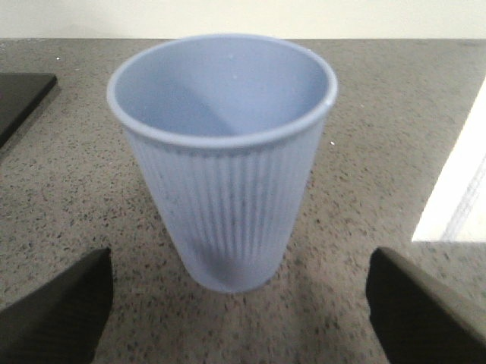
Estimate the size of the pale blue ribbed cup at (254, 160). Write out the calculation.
True size ≈ 9.9 cm
Edge pixels: (197, 36), (289, 236)
Size in pixels = sqrt((289 - 197)^2 + (236 - 36)^2) = 220 px
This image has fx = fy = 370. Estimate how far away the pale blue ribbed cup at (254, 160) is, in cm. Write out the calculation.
Depth = focal length * true size / size in pixels = 370 * 9.9 / 220 = 16.6 cm
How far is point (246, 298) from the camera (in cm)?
18.7
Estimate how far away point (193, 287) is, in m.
0.193
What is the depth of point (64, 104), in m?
0.332
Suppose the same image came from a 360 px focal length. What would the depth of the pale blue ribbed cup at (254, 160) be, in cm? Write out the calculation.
Depth = focal length * true size / size in pixels = 360 * 9.9 / 220 = 16.2 cm
